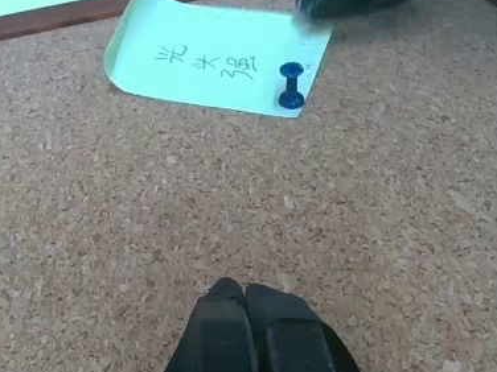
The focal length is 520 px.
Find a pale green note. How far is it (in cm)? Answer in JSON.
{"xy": [175, 50], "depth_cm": 18.9}
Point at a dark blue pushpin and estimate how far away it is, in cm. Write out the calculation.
Location: (292, 99)
Endpoints: (291, 62), (291, 108)
Apparent span = 108 - 62 = 46 px
Physical span ≈ 1.4 cm
Depth = focal length · physical span / apparent span = 520 · 1.4 / 46 = 15.8 cm
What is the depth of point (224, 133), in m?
0.154
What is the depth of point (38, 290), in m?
0.120
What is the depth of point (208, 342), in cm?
7.4
